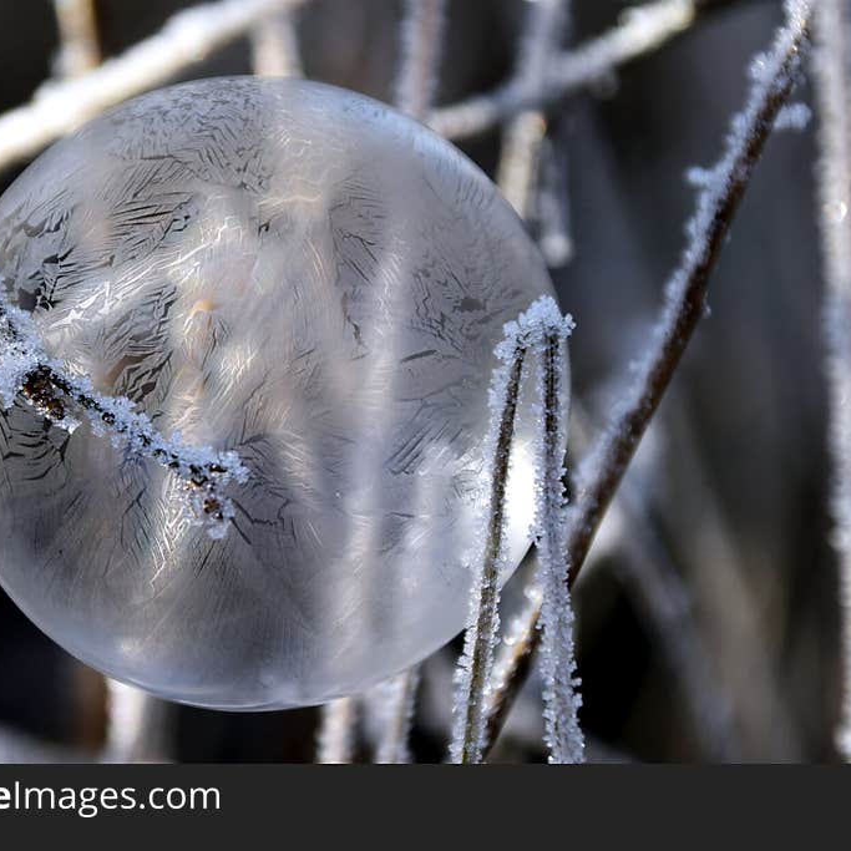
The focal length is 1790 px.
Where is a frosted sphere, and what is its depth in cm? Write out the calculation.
Location: (262, 363)
Edges: (197, 702), (297, 84)
Span in pixels = sqrt((297 - 197)^2 + (702 - 84)^2) = 626 px
True span: about 4.5 cm
Distance from the camera = focal length * true span / span in pixels = 1790 * 4.5 / 626 = 12.9 cm
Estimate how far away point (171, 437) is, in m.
0.125
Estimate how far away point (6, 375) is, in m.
0.124
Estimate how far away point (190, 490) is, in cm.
12.4
